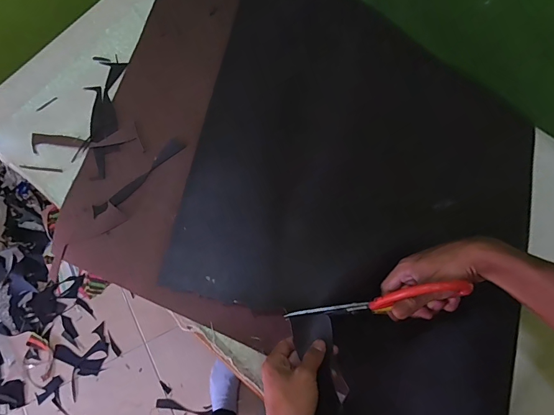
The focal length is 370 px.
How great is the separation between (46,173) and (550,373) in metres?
0.780

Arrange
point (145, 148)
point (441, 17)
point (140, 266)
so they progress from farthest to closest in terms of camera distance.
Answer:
point (441, 17) → point (145, 148) → point (140, 266)

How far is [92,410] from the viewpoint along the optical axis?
1106 mm

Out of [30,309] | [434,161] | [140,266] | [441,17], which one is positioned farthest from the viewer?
[441,17]

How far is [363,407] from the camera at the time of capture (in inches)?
20.45

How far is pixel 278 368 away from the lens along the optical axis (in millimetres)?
426

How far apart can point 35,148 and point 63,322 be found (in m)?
0.839

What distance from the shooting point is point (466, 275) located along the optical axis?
1.396 feet

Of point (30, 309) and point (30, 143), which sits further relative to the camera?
point (30, 309)

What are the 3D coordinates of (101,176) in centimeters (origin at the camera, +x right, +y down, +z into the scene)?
(-26.8, -4.7, 54.7)

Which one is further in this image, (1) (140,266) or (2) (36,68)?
(2) (36,68)

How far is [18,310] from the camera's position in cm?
115.1

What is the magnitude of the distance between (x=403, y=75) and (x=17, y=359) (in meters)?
1.328

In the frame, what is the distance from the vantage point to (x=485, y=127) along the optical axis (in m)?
0.606

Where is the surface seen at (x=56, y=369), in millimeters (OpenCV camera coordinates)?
(-698, 513, 1125)

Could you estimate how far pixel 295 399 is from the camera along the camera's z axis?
390mm

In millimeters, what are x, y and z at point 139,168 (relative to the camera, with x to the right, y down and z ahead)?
(-211, -59, 555)

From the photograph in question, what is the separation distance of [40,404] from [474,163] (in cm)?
132.2

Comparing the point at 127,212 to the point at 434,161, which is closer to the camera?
the point at 127,212

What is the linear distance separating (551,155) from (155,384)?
114.8 cm

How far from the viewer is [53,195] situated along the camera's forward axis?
1.746 ft

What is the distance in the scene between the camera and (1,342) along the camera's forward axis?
1118 mm
